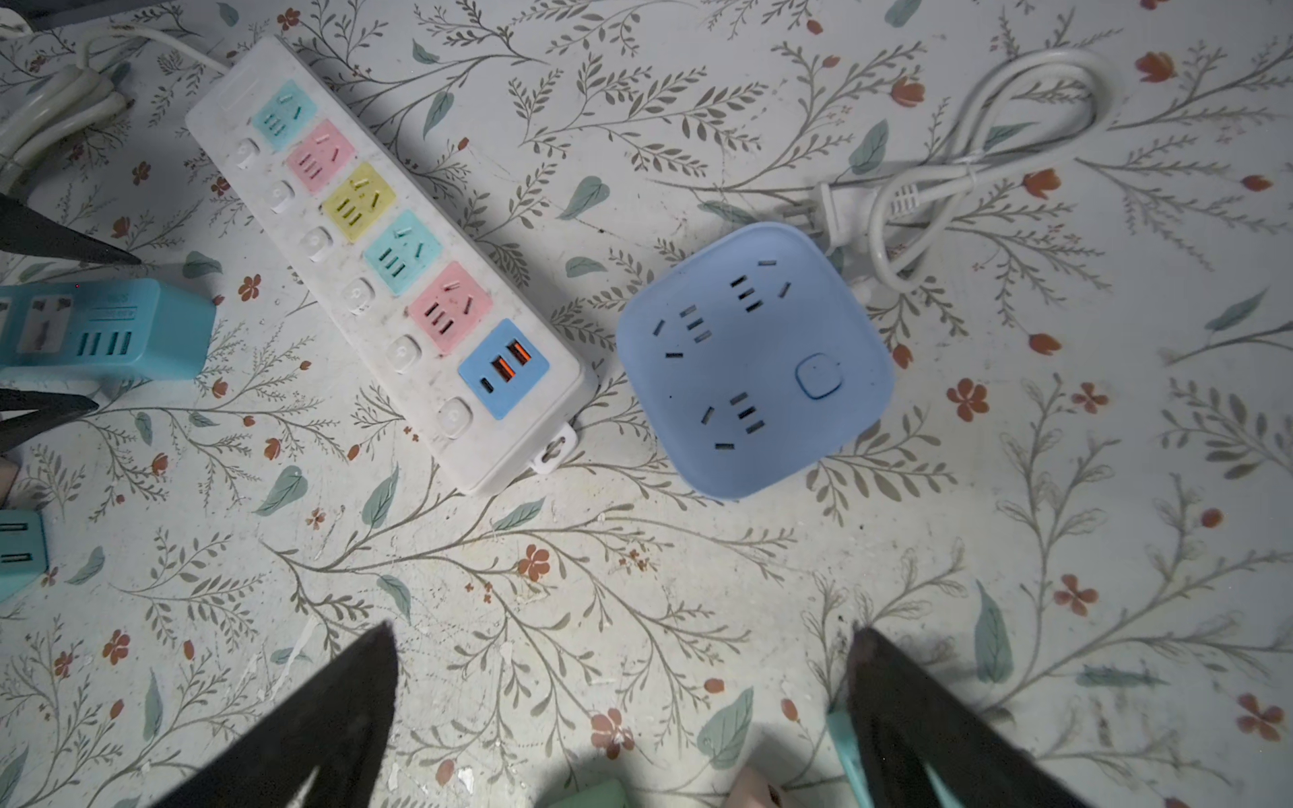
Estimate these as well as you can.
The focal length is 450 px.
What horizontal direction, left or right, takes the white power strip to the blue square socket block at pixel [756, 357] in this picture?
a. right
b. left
a

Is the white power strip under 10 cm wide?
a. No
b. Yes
b

